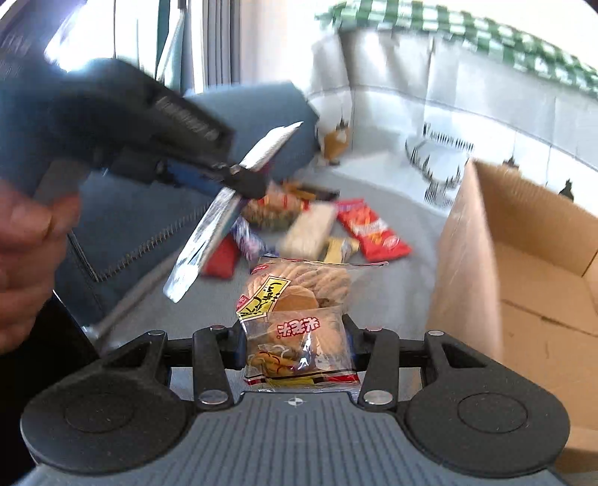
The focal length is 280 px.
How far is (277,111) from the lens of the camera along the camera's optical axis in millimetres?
429

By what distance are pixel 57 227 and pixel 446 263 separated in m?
0.318

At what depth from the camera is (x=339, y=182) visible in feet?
1.598

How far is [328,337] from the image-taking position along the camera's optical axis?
0.101 meters

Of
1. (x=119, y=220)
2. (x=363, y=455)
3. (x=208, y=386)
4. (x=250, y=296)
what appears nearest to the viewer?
(x=363, y=455)

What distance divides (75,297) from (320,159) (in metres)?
0.534

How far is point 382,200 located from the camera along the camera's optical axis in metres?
0.440

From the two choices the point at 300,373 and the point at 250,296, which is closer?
the point at 300,373

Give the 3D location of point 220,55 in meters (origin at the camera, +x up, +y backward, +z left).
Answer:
(0.686, -0.779, 0.265)

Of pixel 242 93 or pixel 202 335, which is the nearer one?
pixel 202 335

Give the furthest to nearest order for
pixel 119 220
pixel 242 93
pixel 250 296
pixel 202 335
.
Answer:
pixel 242 93 > pixel 119 220 > pixel 250 296 > pixel 202 335

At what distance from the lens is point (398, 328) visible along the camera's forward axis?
252 mm

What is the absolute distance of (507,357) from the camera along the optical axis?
0.190 metres

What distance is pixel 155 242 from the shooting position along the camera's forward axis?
0.919 feet

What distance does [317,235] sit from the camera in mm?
323

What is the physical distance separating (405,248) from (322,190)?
0.538ft

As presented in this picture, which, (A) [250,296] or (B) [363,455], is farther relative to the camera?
(A) [250,296]

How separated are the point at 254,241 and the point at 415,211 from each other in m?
0.275

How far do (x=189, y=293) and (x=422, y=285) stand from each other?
259mm

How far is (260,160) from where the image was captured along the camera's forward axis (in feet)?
0.619

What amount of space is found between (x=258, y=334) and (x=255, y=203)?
264 mm

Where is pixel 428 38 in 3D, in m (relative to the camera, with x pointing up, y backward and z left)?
(0.476, -0.438, -0.297)

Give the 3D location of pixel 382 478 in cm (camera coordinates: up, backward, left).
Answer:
(-3.8, -3.4, -1.4)
